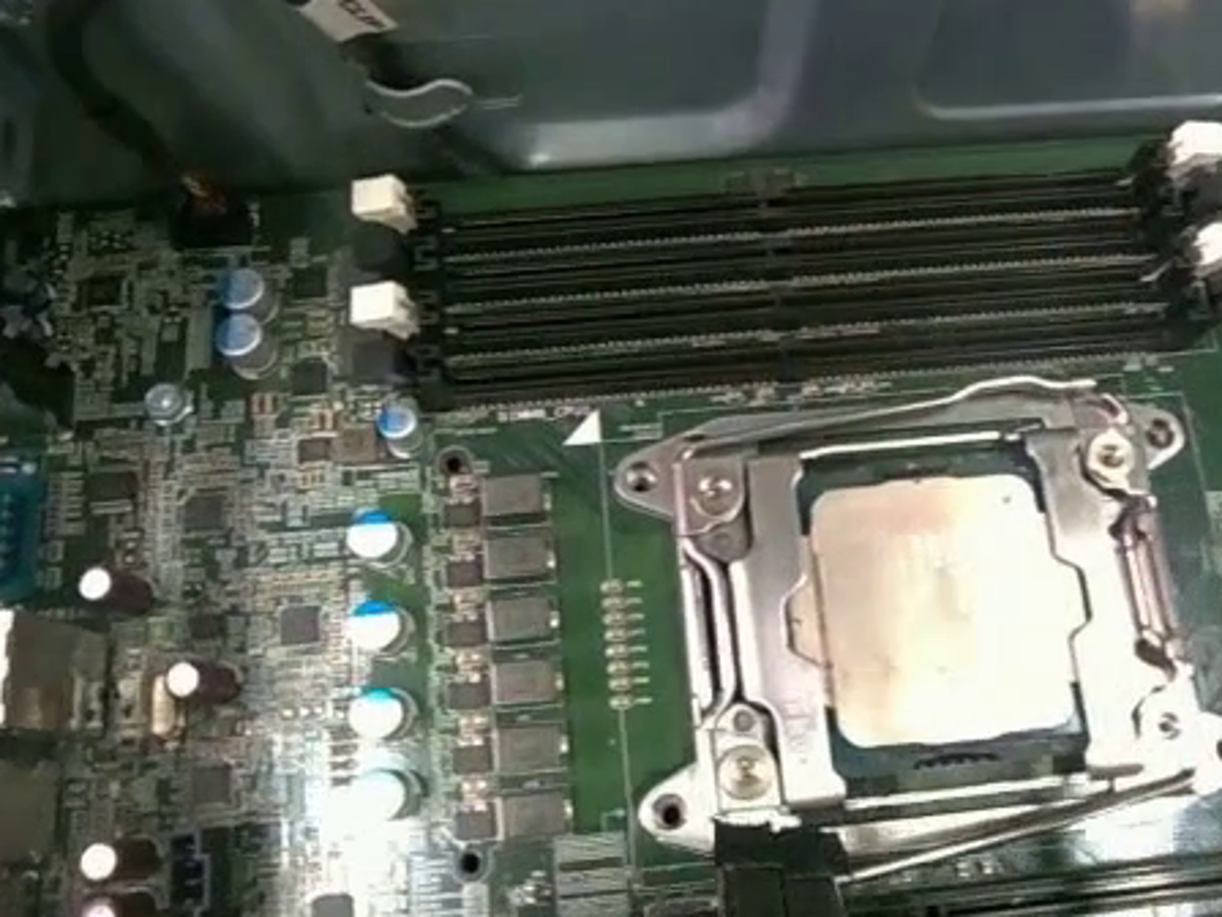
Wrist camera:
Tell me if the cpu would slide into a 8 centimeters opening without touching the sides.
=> yes
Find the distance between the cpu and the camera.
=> It's about 17.9 centimeters away.
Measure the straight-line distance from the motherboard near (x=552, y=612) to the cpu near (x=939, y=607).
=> My estimate is 6.5 centimeters.
